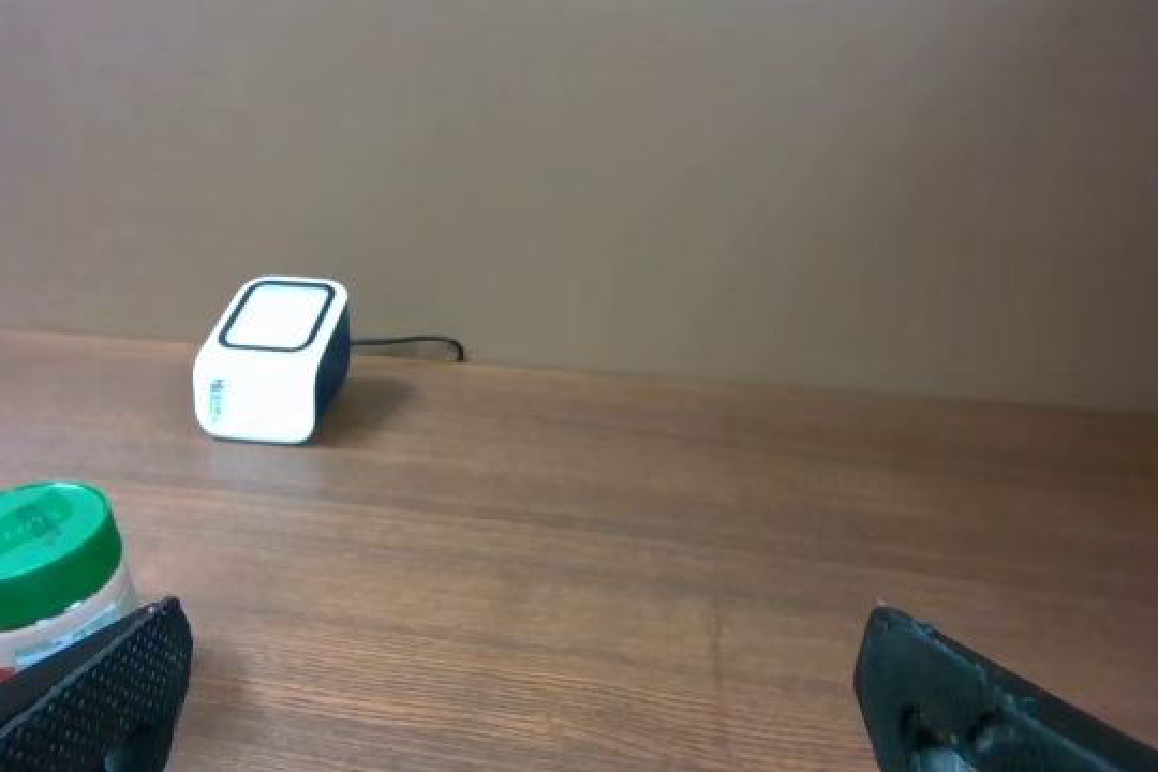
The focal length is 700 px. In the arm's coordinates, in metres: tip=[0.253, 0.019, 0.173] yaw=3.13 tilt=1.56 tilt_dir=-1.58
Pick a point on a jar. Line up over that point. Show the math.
Jar: pixel (22, 569)
Where the gripper would land: below the image
Offset right in the image ≈ -0.179 m
Offset up in the image ≈ 0.125 m
Image right, in the arm's axes = (cos(yaw), sin(yaw)) = (cos(3.13), sin(3.13)) = (-1.000, 0.012)
Image up, in the arm's axes = (-sin(yaw), cos(yaw)) = (-0.012, -1.000)
Move = offset right × image right + offset up × image up = -0.179 × (-1.000, 0.012) + 0.125 × (-0.012, -1.000) = (0.177, -0.127) m
Target = tip + move = (0.253, 0.019) + (0.177, -0.127) = (0.430, -0.108) m
Distance to move = √(0.177² + (-0.127)²) = 0.218 m
Lined up to begin with (within 0.02 m)? 0.218 ≥ 0.02, so no
